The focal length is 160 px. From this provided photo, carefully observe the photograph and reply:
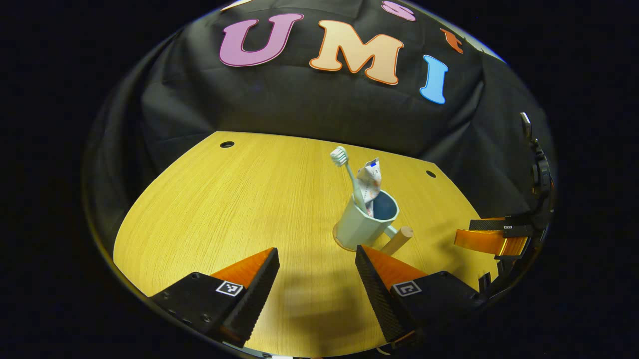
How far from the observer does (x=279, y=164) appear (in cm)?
44.5

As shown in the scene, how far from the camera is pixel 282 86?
45.5cm

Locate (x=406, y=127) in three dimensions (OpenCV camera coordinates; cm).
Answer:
(38.6, -28.1, 59.8)

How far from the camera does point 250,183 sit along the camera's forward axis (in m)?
0.355

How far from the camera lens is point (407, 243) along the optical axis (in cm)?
28.8

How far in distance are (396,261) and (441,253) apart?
300 mm

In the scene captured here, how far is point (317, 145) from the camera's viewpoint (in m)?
0.594

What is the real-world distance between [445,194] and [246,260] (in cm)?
65.8

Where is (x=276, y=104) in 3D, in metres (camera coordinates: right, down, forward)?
(-0.158, -0.324, 0.506)

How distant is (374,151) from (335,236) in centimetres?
50.3

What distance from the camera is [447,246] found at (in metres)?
0.278

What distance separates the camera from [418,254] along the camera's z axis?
26.2 centimetres

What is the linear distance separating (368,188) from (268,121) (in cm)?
51.3

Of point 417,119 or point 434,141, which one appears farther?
point 434,141

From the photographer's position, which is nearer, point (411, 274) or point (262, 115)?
point (411, 274)

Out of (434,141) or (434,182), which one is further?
(434,141)

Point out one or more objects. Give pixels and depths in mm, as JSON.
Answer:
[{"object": "wooden desktop", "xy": [224, 209], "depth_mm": 276}, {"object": "pale green cup", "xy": [367, 222], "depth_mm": 207}, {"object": "coaster", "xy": [342, 244], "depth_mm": 265}, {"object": "toothpaste", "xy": [370, 182], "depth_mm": 204}, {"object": "toothbrush", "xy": [340, 156], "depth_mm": 168}]

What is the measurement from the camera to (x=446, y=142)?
653mm
